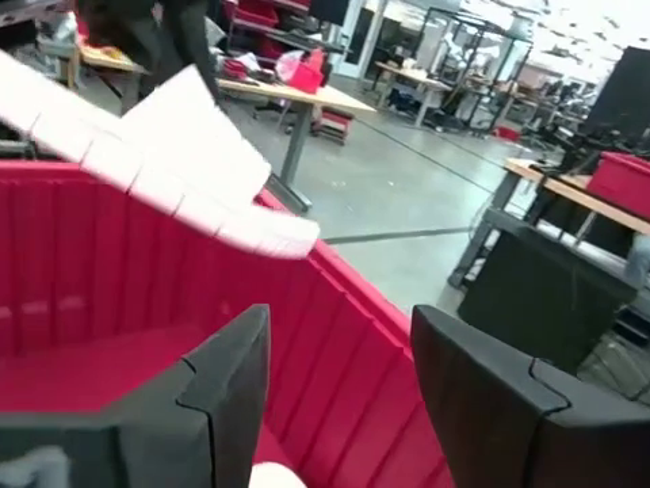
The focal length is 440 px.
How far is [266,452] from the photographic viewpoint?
1.347 ft

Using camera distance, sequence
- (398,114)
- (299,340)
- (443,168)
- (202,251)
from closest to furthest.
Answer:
(299,340) < (202,251) < (443,168) < (398,114)

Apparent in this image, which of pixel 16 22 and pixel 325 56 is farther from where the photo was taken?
pixel 325 56

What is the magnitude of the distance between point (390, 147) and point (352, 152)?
0.767 metres

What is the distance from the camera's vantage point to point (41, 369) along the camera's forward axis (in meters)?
0.404

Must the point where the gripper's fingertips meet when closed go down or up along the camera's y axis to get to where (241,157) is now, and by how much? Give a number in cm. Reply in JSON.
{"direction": "up", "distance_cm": 6.8}

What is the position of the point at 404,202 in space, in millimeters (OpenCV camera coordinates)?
(659, -348, 3744)

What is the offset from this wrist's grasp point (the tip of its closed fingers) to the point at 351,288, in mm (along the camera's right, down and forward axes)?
(16, 15, 231)

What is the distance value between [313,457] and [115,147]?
1.025ft

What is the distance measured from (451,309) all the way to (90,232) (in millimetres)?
2358

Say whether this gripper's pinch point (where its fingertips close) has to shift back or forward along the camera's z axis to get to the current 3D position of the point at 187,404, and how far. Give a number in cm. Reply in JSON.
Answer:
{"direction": "back", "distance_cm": 5.2}

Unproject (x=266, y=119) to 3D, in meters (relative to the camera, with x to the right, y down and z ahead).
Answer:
(-0.604, -1.255, 4.407)

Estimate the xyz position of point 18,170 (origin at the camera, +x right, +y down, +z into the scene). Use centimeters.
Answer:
(-24.2, -5.8, 32.8)

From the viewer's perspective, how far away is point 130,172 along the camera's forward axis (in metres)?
0.206

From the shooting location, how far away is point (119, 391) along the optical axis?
417mm

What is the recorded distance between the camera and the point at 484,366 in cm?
7.4

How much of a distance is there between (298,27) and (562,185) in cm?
329.3

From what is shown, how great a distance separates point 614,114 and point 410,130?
9.248 ft

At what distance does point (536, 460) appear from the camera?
6.1 centimetres

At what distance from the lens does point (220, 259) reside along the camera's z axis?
487 mm

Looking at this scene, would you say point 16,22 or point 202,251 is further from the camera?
point 202,251

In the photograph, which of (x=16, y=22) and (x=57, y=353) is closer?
(x=16, y=22)

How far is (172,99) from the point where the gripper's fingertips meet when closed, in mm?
166

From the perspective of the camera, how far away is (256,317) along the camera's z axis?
9.4cm

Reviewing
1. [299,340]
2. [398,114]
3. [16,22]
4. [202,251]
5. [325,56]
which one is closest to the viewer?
[16,22]

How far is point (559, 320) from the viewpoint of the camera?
214.3cm

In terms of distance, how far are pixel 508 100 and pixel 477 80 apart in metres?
0.486
